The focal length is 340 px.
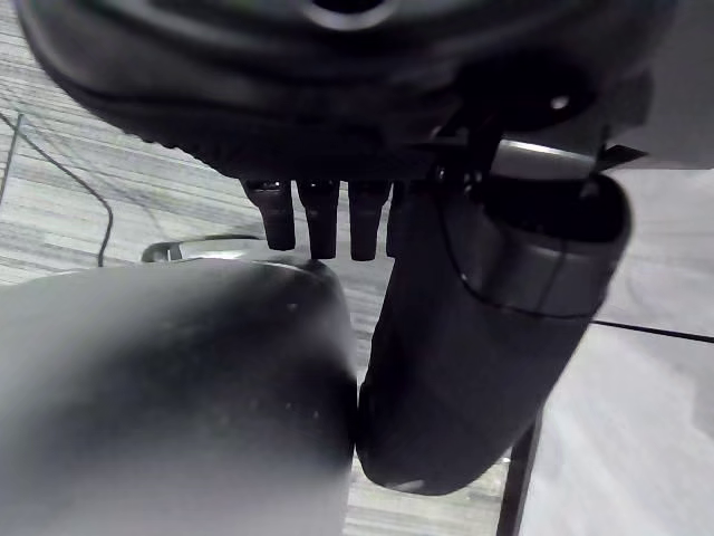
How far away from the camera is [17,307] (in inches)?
2.20

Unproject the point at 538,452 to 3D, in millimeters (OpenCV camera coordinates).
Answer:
(334, 345, 681)

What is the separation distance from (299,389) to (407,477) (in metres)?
0.043

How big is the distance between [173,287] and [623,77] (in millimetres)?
98

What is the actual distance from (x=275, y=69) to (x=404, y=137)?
0.022 m

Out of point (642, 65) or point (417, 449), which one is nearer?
point (642, 65)

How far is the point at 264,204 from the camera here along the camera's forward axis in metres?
0.130

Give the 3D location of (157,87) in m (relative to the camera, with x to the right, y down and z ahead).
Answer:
(-0.030, -0.027, 0.047)

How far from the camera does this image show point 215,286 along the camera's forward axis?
85 mm

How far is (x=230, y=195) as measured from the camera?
24.47 inches

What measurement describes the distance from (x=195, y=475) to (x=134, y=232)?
70.4 cm

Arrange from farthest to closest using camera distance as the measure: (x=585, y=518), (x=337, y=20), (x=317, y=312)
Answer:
1. (x=585, y=518)
2. (x=317, y=312)
3. (x=337, y=20)

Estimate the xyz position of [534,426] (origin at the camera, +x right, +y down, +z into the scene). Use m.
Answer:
(0.325, 0.289, 0.676)

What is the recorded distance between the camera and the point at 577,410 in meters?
0.597

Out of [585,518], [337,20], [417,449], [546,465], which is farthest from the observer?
[546,465]

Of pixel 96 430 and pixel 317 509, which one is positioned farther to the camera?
pixel 317 509

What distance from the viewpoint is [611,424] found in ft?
1.703

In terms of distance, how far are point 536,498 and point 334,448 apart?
2.508ft

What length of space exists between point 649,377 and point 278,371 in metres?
0.585

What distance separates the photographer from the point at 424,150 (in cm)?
5.8

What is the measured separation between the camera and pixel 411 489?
0.101 m

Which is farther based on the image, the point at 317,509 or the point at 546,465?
the point at 546,465

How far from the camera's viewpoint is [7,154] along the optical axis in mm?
592
